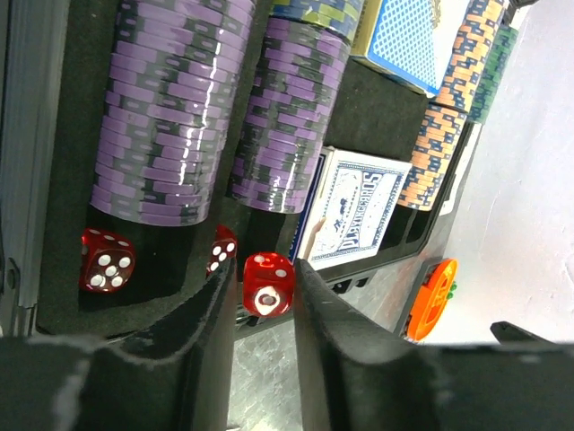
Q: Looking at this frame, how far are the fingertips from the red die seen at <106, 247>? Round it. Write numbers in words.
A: two inches
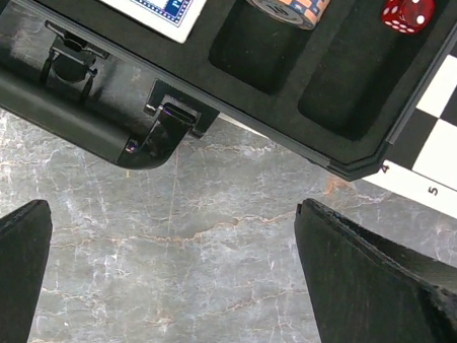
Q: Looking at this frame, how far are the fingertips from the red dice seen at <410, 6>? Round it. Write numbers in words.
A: seven inches
